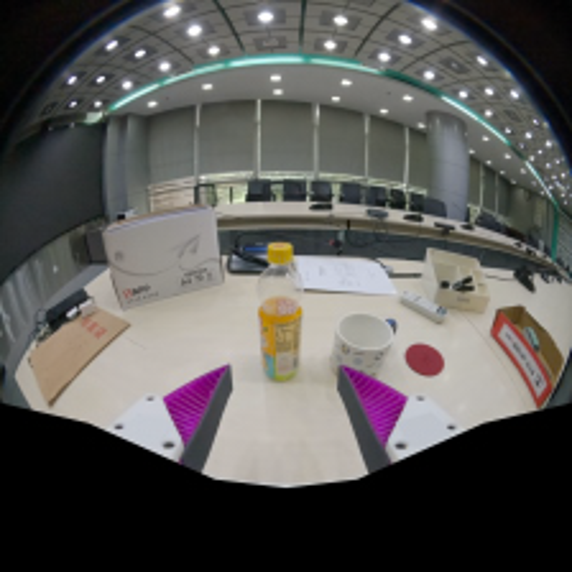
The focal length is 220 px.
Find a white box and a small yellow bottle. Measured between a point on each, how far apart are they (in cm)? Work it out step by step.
White box: pixel (440, 264), depth ~ 55.3 cm
Small yellow bottle: pixel (282, 289), depth ~ 26.5 cm
Gap across the image ~ 47.4 cm
Depth gap = 55.3 - 26.5 = 28.8 cm
Total distance = sqrt(gap across the image**2 + depth gap**2) = sqrt(47.4**2 + 28.8**2) = 55.5 cm
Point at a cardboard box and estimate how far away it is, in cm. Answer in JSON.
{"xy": [157, 256], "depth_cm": 49.3}
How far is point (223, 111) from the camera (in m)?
3.76
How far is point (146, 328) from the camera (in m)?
0.44
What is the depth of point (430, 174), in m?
3.55
